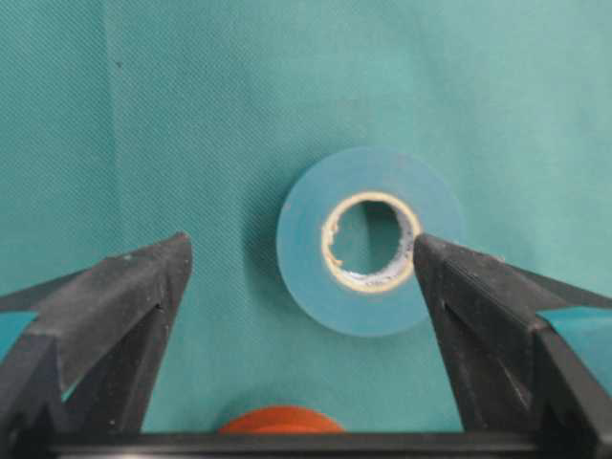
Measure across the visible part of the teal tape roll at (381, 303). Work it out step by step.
Physical size ≈ 7.0 cm
Edges: (325, 324), (405, 154)
Size in pixels = √((405 − 325)² + (324 − 154)²) = 188 px
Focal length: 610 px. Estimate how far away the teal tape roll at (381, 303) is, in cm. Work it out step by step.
Distance from the camera = focal length × physical size / size in pixels = 610 × 7.0 / 188 = 22.7 cm
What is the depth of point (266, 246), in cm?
24.0
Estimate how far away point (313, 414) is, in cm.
23.8
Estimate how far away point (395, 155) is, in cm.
22.5
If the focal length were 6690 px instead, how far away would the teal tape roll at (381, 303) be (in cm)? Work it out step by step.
Distance from the camera = focal length × physical size / size in pixels = 6690 × 7.0 / 188 = 249.1 cm
